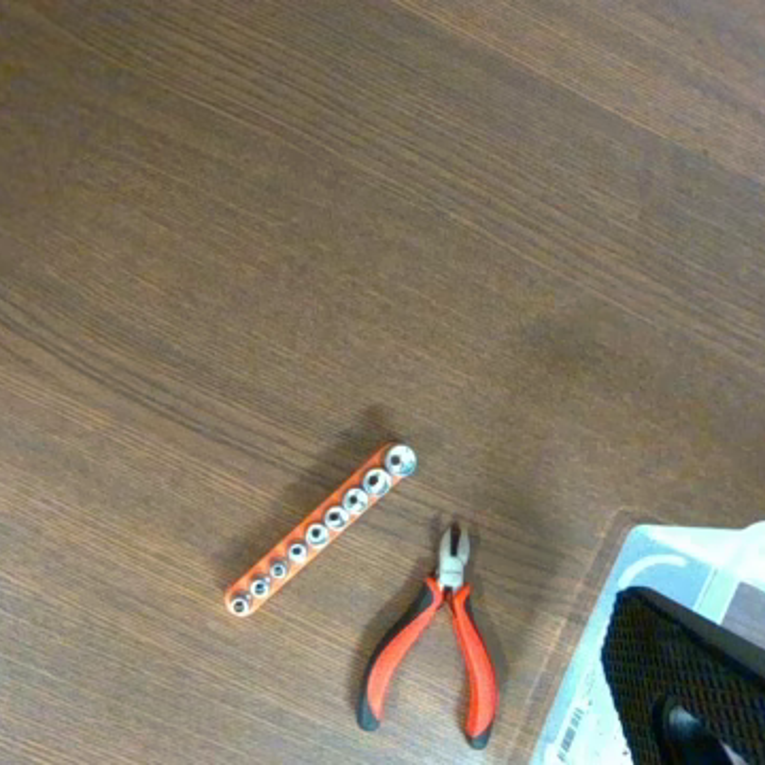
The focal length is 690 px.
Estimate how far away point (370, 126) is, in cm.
38.7
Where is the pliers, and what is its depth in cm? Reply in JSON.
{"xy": [445, 587], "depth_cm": 35.6}
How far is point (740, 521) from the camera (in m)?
0.380
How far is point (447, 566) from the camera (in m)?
0.356
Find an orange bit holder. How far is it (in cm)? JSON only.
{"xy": [394, 457], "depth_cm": 35.9}
